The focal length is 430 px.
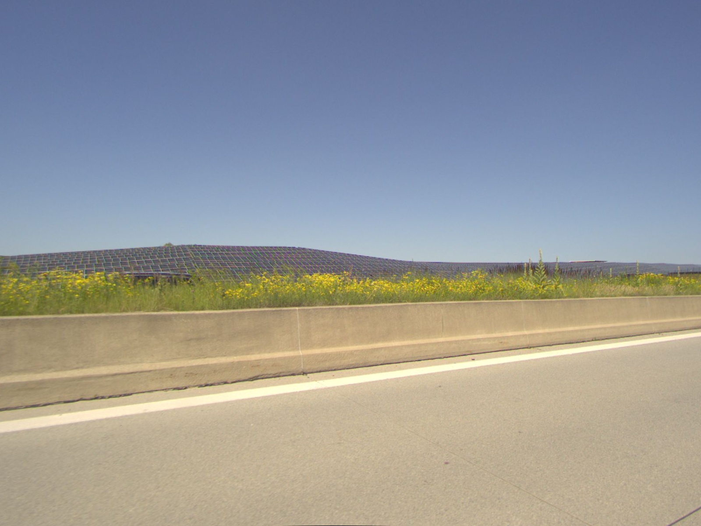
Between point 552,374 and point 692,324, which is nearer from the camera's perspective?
point 552,374

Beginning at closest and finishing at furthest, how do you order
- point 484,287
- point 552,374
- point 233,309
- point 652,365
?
point 233,309, point 552,374, point 652,365, point 484,287

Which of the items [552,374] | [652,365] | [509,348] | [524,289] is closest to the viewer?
[552,374]

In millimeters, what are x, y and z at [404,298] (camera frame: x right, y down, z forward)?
(935, 597, 7582)

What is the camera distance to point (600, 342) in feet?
30.3

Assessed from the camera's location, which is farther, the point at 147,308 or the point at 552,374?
the point at 552,374

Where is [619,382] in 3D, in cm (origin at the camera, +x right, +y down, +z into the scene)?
(365, 155, 594)

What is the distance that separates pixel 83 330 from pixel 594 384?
6410 mm

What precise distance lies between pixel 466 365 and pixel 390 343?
1213 millimetres

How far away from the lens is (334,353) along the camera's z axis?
636 centimetres

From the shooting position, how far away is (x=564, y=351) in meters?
8.21

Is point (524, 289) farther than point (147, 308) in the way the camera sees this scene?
Yes

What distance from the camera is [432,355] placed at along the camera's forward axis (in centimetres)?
738

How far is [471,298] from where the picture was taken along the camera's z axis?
8508mm

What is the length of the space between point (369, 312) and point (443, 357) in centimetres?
154

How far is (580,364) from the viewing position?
7.03 meters

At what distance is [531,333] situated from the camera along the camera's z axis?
8.81m

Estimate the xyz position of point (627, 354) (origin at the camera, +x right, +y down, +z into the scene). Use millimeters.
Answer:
(5003, 1594, 7933)

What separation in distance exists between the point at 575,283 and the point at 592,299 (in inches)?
52.5

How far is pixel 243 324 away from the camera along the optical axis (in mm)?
5767

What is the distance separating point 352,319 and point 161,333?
2.79 m

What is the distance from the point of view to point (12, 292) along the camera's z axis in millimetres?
5838

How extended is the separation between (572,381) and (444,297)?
2691mm
